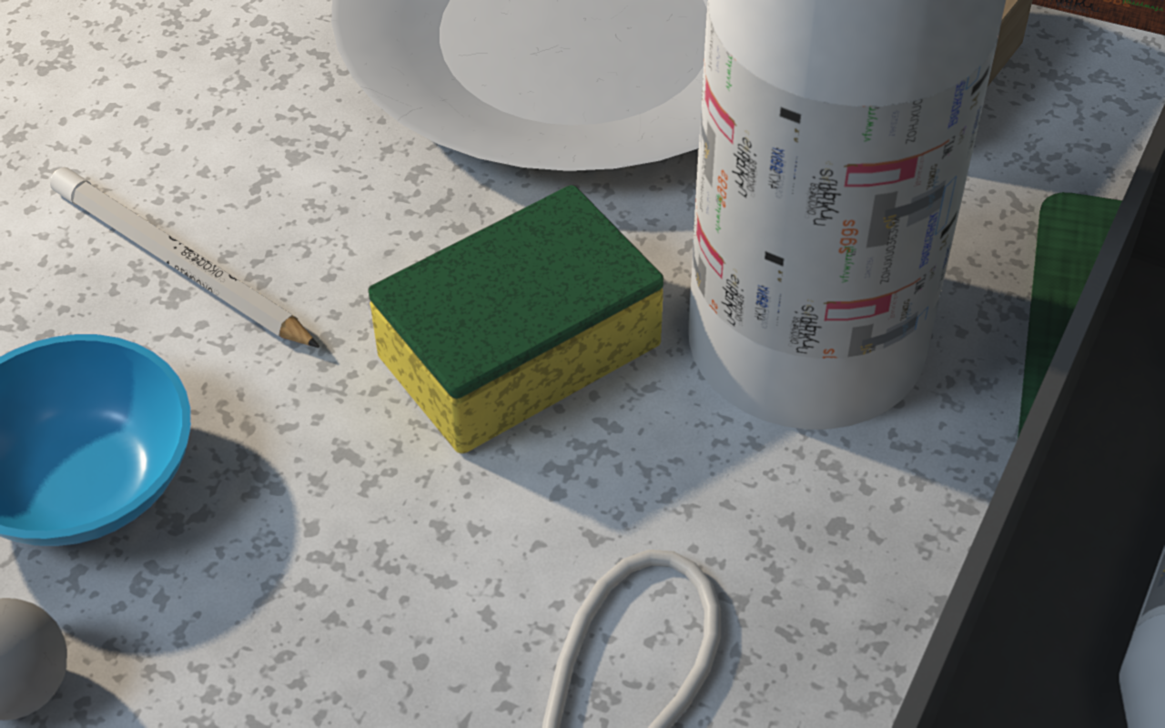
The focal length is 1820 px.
Straight-line distance, the sponge at (x=517, y=317) to the pencil at (x=180, y=257): 14.3 cm.
The pencil at (x=180, y=257) sits 68.5 cm from the camera.
In this photo, of the spot at pixel (x=393, y=28) and the spot at pixel (x=843, y=235), the more distant one is the spot at pixel (x=393, y=28).
The spot at pixel (x=759, y=73) and the bowl at (x=86, y=437) are 27.4 cm apart.
